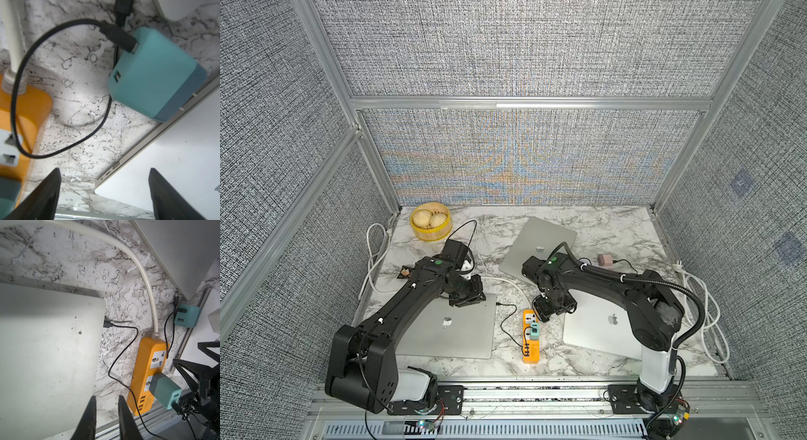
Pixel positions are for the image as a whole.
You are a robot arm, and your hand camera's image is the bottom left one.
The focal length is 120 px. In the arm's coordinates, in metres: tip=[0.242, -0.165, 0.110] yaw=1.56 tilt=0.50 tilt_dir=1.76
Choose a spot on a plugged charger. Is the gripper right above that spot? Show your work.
Plugged charger: pixel (164, 389)
Where the gripper would land: (74, 350)
Gap right in the picture ≈ 0.139 m
Gap up in the picture ≈ -0.087 m
Picture right, in the arm's axes = (cos(yaw), sin(yaw)) = (cos(1.56), sin(1.56)) = (0.011, 1.000)
Picture up, in the arm's axes = (-sin(yaw), cos(yaw)) = (-1.000, 0.011)
Move = gap right × picture right + gap up × picture up = 0.139 × (0.011, 1.000) + (-0.087) × (-1.000, 0.011) = (0.089, 0.138) m
Target = tip + move = (0.242, -0.165) + (0.089, 0.138) = (0.331, -0.027) m
Length of the move = √(0.089² + 0.138²) = 0.164 m
Lined up (within 0.02 m)? 0.164 ≥ 0.02, so no
